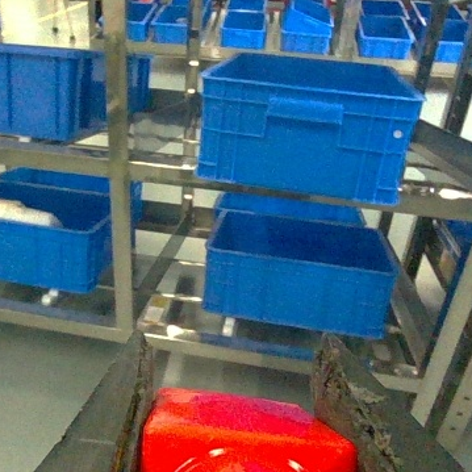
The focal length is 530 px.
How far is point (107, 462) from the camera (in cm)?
6.6
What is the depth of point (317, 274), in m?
1.17
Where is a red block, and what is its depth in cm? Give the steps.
Pixel: (239, 463)
Edge pixels: (137, 461), (356, 461)
Size in the image = 356 − 137 = 219 px
Actual size ≈ 3.2 cm
Depth = focal length × actual size / size in the image = 530 × 3.2 / 219 = 7.7 cm
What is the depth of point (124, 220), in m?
1.04
